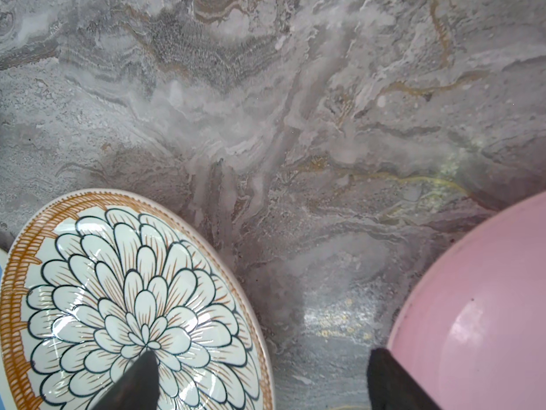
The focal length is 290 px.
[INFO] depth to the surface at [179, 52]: 7 inches
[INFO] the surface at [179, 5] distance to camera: 7 inches
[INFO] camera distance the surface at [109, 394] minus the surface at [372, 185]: -3 inches
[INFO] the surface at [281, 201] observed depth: 7 inches
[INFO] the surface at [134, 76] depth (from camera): 8 inches
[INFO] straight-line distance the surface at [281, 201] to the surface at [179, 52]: 4 inches
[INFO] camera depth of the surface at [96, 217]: 7 inches
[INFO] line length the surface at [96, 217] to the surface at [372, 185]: 7 inches
